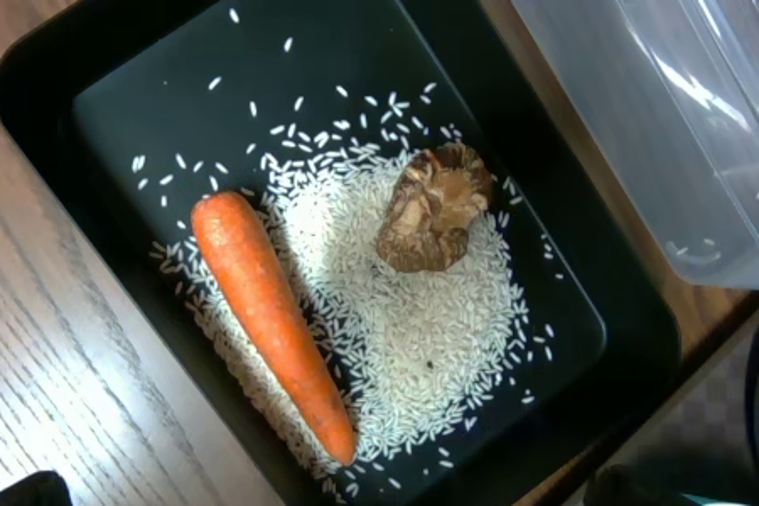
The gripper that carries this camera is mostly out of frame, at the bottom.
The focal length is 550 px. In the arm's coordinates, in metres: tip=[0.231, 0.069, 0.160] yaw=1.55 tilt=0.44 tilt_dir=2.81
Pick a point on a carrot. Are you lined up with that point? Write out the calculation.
Carrot: pixel (231, 235)
Where the gripper would land: (280, 368)
Offset right in the image ~ -0.021 m
Offset up in the image ~ 0.057 m
Image right, in the arm's axes = (cos(yaw), sin(yaw)) = (cos(1.55), sin(1.55)) = (0.021, 1.000)
Image up, in the arm's axes = (-sin(yaw), cos(yaw)) = (-1.000, 0.021)
Move = offset right * image right + offset up * image up = -0.021 * (0.021, 1.000) + 0.057 * (-1.000, 0.021) = (-0.057, -0.020) m
Goal = tip + move = (0.231, 0.069) + (-0.057, -0.020) = (0.174, 0.049) m
Length of the move = sqrt((-0.057)**2 + (-0.020)**2) = 0.060 m
Lined up (within 0.02 m)? 0.060 >= 0.02, so no
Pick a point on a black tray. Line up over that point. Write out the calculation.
Black tray: pixel (103, 100)
Where the gripper would land: (280, 368)
Offset right in the image ~ -0.079 m
Offset up in the image ~ 0.118 m
Image right, in the arm's axes = (cos(yaw), sin(yaw)) = (cos(1.55), sin(1.55)) = (0.021, 1.000)
Image up, in the arm's axes = (-sin(yaw), cos(yaw)) = (-1.000, 0.021)
Move = offset right * image right + offset up * image up = -0.079 * (0.021, 1.000) + 0.118 * (-1.000, 0.021) = (-0.120, -0.077) m
Goal = tip + move = (0.231, 0.069) + (-0.120, -0.077) = (0.111, -0.008) m
Length of the move = sqrt((-0.120)**2 + (-0.077)**2) = 0.143 m
Lined up before the move (within 0.02 m)? 0.143 >= 0.02, so no
